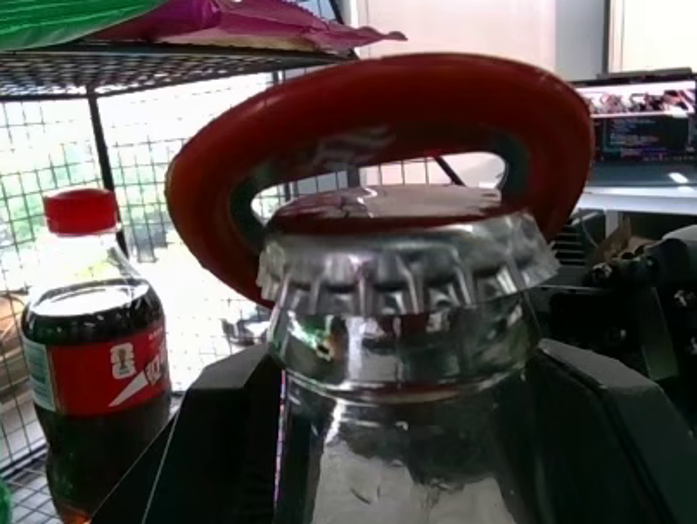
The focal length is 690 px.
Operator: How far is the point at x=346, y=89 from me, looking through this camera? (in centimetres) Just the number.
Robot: 6.7
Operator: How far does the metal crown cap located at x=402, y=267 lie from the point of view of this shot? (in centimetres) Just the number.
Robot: 7.4
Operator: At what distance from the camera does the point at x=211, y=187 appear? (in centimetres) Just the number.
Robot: 7.4
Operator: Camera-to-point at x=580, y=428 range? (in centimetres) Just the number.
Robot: 7.8
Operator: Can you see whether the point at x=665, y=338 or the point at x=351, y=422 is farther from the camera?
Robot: point at x=665, y=338
